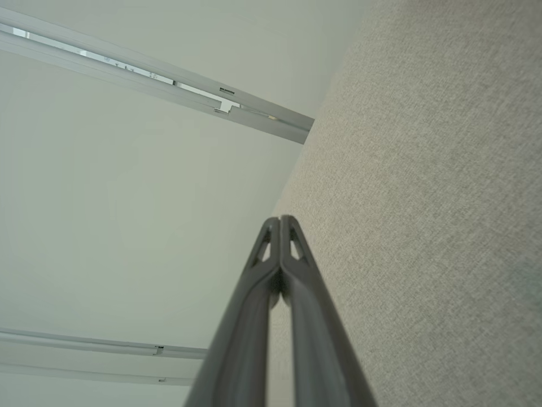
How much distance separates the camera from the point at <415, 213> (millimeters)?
183 mm

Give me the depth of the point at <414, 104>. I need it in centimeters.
20.6 cm

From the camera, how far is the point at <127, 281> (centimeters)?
92.8 cm

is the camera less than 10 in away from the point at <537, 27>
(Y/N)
Y

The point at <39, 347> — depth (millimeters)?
961 mm

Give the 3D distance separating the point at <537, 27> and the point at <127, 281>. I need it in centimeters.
106.4 cm

